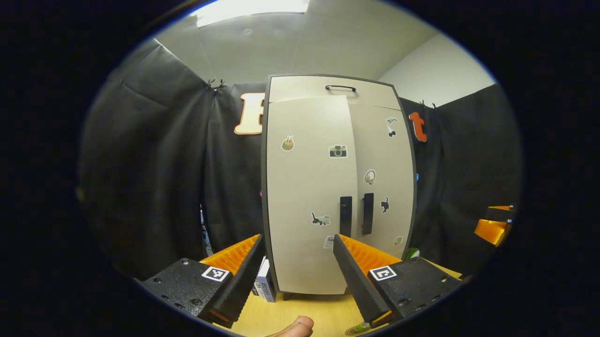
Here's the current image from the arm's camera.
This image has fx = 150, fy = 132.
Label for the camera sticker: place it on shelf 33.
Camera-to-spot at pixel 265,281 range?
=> It's about 39.4 cm away.
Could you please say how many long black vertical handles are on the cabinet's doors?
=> There are two long black vertical handles on the doors.
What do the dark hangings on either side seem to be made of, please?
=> Fabric
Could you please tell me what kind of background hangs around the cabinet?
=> Black curtains
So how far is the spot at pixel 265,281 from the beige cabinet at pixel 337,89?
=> Around 82.1 cm.
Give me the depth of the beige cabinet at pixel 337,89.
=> 43.7 cm or so.
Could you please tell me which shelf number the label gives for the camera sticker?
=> The label says the camera sticker should go on shelf 33.
